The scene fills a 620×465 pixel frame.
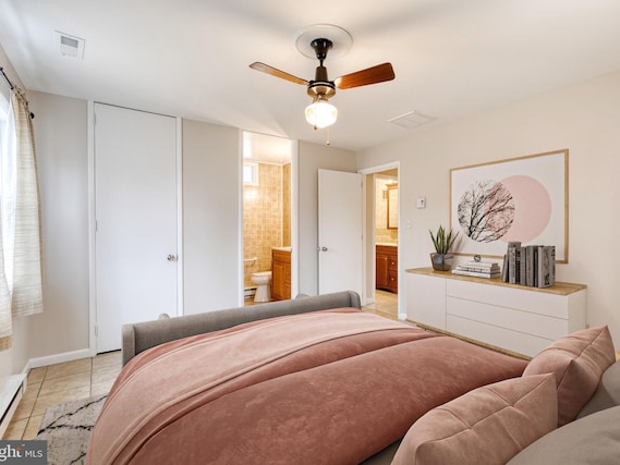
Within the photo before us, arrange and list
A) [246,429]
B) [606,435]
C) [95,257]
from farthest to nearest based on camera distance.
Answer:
[95,257], [246,429], [606,435]

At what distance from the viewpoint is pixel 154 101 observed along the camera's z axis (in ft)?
9.57

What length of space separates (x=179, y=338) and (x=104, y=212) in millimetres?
2055

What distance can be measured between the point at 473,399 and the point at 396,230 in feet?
19.4

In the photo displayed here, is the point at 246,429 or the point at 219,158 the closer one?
the point at 246,429

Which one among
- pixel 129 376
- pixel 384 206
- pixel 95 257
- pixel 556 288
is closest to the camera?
pixel 129 376

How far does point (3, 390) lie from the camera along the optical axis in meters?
2.08

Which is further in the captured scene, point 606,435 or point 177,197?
point 177,197

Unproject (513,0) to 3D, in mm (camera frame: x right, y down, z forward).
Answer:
(1057, -1203, 1546)

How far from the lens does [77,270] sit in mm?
2902

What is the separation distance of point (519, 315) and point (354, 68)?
2.38 meters

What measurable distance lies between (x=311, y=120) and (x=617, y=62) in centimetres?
225

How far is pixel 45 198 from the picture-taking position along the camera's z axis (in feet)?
9.09

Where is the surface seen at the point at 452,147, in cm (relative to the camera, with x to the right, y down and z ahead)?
(160, -95, 336)

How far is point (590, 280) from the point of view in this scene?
2404mm

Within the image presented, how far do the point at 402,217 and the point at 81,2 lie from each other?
11.5 ft

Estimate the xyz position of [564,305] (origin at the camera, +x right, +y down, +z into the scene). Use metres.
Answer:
(1.91, 0.55, 2.22)

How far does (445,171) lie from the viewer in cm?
344

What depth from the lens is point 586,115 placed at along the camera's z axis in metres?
2.39

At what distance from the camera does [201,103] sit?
2938 mm

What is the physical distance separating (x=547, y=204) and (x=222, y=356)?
2934 mm

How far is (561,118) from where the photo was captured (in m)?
2.52

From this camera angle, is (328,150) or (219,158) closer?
(219,158)
